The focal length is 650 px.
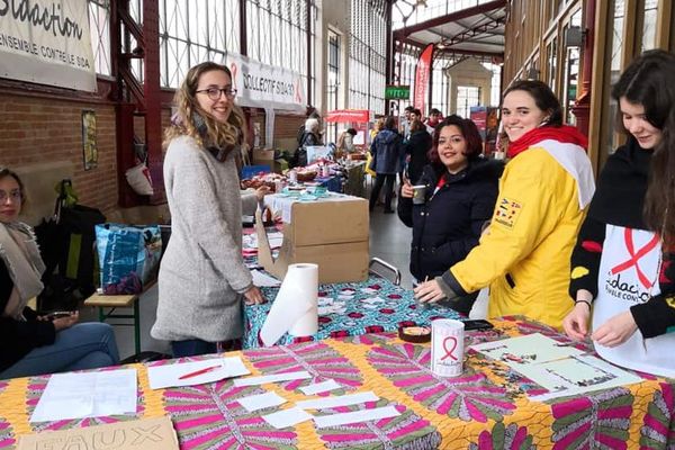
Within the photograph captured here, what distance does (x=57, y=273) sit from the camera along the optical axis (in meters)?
4.96

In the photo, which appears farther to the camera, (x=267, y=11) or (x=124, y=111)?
(x=267, y=11)

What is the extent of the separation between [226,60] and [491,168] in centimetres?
868

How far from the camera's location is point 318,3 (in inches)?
644

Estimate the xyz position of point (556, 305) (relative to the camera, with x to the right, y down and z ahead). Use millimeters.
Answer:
(675, 248, 2008)

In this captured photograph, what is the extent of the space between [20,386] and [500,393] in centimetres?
107

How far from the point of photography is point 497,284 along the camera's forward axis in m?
2.19

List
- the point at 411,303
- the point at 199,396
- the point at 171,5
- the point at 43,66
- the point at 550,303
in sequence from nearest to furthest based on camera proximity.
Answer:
the point at 199,396 < the point at 550,303 < the point at 411,303 < the point at 43,66 < the point at 171,5

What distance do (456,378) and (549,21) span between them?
8.68 m

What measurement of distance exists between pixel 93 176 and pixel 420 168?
14.1 feet

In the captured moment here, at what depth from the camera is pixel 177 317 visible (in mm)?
2273

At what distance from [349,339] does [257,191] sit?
6.15 feet

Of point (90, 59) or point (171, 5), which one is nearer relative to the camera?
point (90, 59)

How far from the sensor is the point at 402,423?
4.23ft

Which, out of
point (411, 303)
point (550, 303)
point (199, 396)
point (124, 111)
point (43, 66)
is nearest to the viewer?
point (199, 396)

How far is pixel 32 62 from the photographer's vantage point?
4.94 m

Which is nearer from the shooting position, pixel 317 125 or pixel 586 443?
pixel 586 443

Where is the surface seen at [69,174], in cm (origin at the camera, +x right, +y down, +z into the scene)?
(-235, -44, 570)

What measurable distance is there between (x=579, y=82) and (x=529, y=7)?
758 cm

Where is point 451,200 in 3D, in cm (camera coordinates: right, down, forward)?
(46, -10, 263)

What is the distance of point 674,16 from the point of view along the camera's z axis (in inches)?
138

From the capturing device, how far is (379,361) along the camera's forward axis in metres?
1.62

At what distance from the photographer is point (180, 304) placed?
227cm
